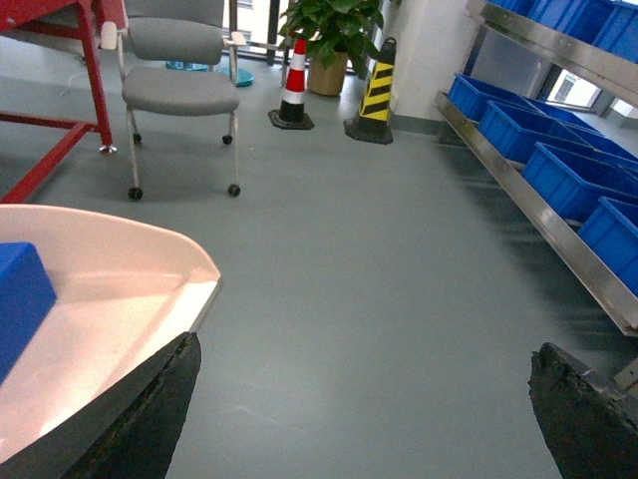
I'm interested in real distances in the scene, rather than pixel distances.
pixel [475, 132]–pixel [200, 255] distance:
228.9 cm.
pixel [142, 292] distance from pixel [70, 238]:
6.0 cm.
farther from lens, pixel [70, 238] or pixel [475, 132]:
Pixel [475, 132].
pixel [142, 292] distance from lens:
26.8 cm.
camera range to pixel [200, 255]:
28.6 cm.
